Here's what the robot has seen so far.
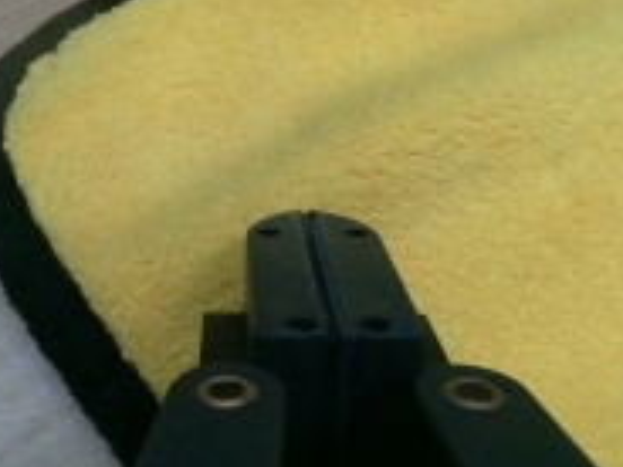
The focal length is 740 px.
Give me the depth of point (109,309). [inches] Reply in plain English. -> Roughly 4.1 inches from the viewpoint.
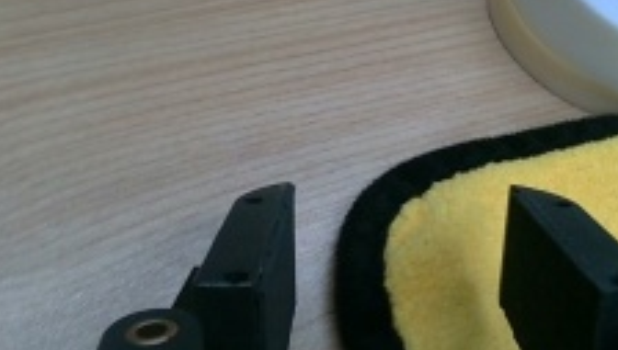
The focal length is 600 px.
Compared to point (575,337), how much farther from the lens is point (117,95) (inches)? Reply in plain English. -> Looks like 2.2 inches.
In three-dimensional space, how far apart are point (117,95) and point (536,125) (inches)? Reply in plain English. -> The distance is about 4.0 inches.
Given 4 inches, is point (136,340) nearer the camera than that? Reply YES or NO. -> YES
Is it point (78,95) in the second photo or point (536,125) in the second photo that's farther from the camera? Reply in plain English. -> Point (536,125) in the second photo is deeper.
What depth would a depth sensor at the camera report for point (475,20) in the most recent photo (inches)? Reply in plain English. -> Looks like 6.6 inches.
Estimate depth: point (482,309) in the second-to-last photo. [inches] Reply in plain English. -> The depth is 3.9 inches.
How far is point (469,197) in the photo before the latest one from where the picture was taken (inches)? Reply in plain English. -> Estimated at 4.2 inches.
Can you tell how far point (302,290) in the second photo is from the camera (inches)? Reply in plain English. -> It's 4.4 inches away.
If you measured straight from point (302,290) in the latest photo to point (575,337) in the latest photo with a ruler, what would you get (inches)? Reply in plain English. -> About 2.1 inches apart.
